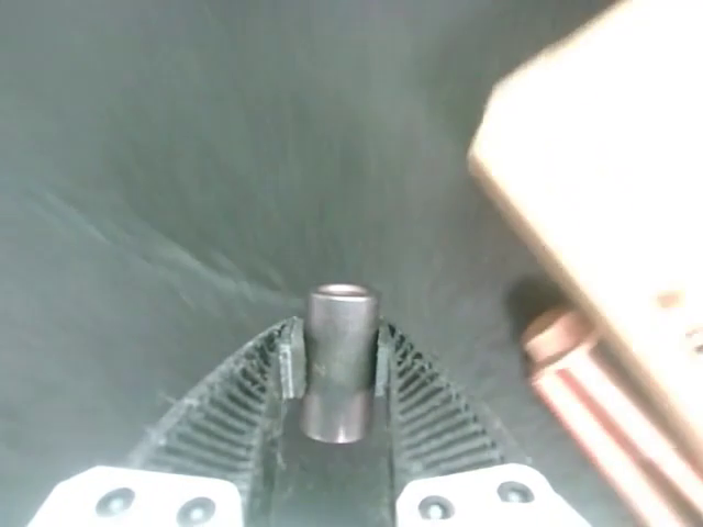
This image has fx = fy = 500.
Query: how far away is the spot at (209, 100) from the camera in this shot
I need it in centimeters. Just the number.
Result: 18.2
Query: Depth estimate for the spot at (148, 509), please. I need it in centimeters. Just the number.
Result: 7.5
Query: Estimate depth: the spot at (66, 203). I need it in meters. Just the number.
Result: 0.193
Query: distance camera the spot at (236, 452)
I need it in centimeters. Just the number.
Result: 9.1
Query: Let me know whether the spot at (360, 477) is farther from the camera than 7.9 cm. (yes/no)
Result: yes
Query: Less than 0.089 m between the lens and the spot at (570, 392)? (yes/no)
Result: no
